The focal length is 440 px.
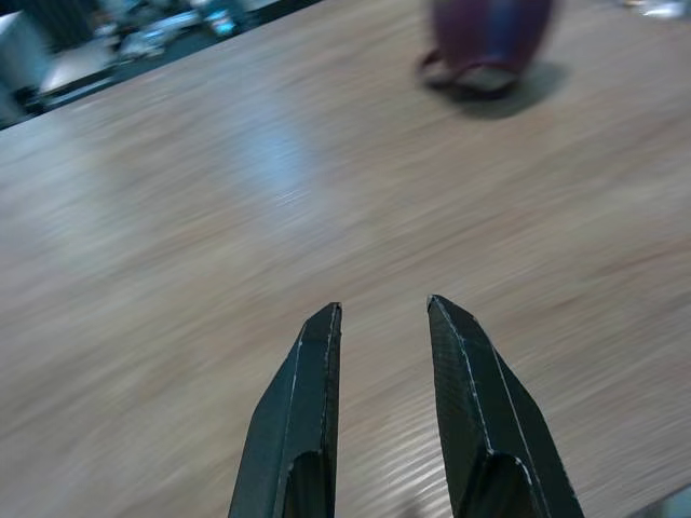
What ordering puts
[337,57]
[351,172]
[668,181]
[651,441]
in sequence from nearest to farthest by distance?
[651,441]
[668,181]
[351,172]
[337,57]

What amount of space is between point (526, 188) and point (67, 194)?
37.1cm

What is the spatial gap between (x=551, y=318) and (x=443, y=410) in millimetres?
122

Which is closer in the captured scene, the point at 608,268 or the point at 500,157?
the point at 608,268

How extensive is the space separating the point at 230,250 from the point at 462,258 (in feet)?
0.449

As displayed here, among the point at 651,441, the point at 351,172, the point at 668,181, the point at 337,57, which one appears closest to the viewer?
the point at 651,441

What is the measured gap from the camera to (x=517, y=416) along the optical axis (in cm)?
6.9

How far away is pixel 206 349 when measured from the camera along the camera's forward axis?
221 millimetres

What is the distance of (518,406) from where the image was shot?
0.232 feet

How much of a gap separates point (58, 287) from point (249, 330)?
158mm

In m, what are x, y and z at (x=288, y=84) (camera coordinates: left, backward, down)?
(0.057, -0.415, -0.165)

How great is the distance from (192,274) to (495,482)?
22.7 centimetres

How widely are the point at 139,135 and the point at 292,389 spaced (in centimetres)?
43.3

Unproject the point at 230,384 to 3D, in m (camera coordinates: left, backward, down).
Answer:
(0.055, -0.203, 0.058)

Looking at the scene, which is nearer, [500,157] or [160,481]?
[160,481]

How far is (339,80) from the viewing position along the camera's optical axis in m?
0.392

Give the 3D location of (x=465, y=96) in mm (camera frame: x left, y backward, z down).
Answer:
(-86, -323, -120)

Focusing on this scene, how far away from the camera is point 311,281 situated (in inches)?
9.18

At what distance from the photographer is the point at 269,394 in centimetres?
7.7

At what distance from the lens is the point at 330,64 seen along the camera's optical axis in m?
0.424

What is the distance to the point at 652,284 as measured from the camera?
0.185 metres

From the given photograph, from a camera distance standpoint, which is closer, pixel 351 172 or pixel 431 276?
pixel 431 276

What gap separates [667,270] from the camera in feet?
0.611
